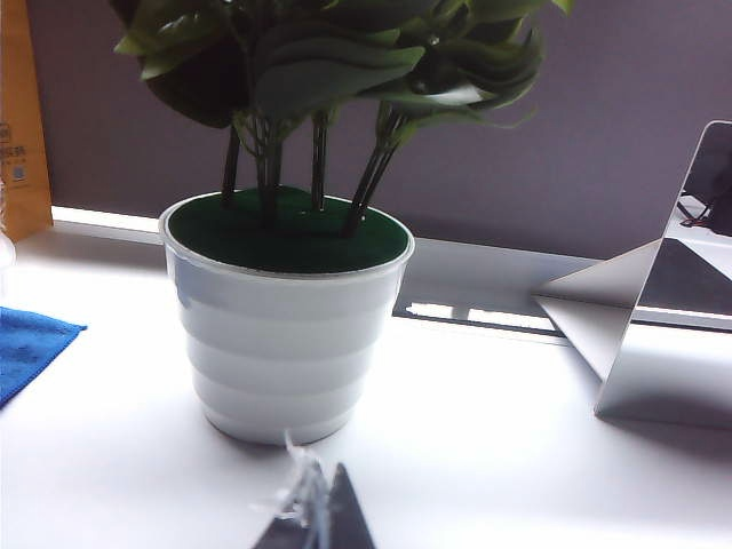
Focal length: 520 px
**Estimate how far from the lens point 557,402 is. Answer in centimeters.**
42

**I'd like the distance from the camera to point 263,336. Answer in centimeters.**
29

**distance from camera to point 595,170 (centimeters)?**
57

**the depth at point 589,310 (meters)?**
0.57

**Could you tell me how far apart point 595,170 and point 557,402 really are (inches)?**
11

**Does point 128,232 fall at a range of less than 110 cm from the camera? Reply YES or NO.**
YES

